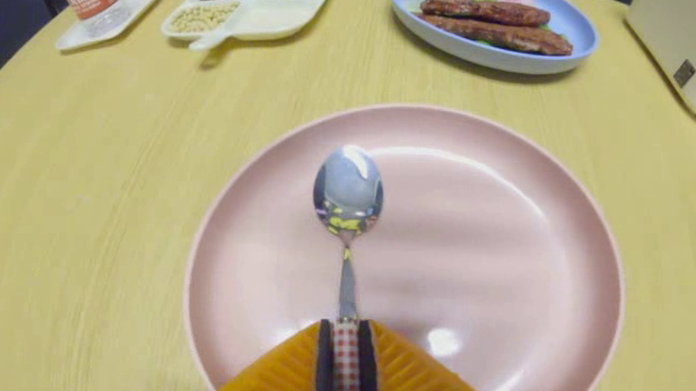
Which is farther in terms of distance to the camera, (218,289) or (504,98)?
(504,98)

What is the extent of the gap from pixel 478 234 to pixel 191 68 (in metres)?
0.258

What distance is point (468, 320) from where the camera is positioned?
5.70 inches

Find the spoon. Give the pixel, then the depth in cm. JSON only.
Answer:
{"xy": [347, 217], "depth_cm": 17.0}

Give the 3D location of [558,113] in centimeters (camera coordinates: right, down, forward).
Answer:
(15.8, -6.9, 22.4)

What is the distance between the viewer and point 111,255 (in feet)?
0.560

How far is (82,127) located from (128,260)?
0.510 feet

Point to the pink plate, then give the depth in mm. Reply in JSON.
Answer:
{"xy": [522, 269], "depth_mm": 156}

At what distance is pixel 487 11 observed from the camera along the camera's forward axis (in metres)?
0.239

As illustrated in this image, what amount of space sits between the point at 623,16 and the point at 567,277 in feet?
1.622

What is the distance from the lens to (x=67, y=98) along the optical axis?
24.9cm

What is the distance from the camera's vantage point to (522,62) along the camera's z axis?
220 mm

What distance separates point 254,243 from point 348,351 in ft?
0.241

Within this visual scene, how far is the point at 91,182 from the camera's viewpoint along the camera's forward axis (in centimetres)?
19.8

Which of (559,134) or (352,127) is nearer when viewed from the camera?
(352,127)

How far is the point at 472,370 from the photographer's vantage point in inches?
5.16

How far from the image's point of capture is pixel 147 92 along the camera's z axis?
242 millimetres

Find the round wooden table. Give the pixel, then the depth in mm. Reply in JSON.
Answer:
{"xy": [85, 194], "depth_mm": 193}

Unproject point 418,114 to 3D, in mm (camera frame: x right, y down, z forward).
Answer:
(39, -51, 189)

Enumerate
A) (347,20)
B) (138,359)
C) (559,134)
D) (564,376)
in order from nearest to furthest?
1. (564,376)
2. (138,359)
3. (559,134)
4. (347,20)
